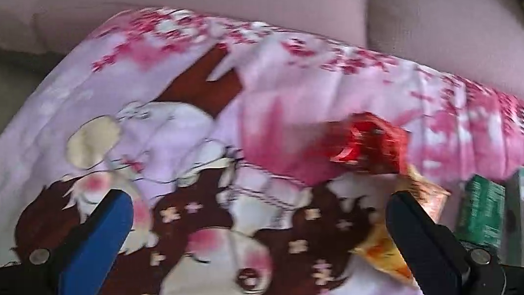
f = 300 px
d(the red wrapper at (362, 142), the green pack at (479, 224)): 5 in
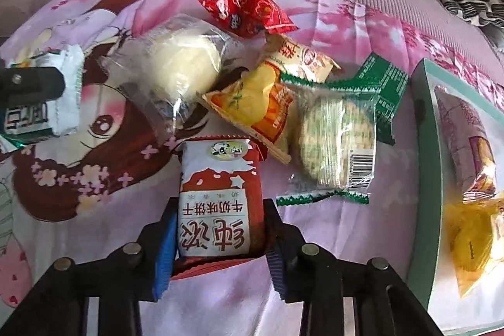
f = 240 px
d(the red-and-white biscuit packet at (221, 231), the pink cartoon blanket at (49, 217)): 5 in
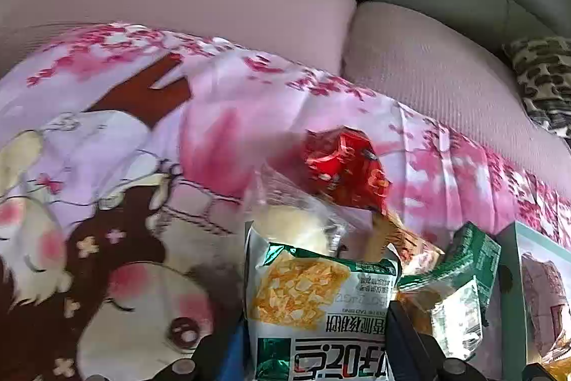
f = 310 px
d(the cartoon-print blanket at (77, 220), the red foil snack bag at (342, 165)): 7 in
